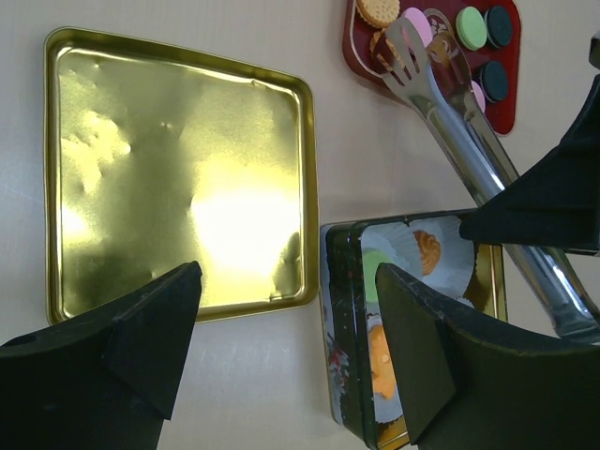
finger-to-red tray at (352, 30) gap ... 0.240 metres.
